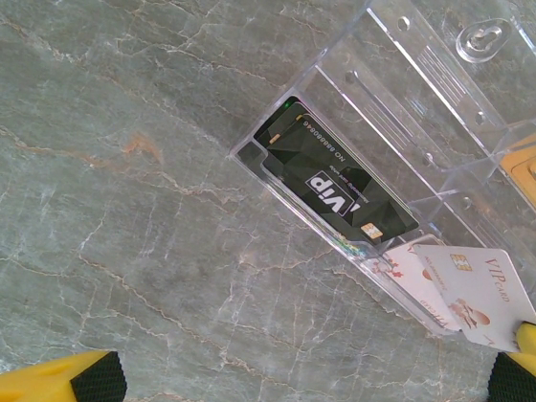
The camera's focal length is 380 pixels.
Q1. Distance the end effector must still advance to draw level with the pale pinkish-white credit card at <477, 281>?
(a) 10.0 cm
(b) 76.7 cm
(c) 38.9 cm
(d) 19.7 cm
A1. (a)

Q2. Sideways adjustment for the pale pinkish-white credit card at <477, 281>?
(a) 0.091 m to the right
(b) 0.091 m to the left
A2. (a)

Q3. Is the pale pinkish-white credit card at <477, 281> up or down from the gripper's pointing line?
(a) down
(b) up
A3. (a)

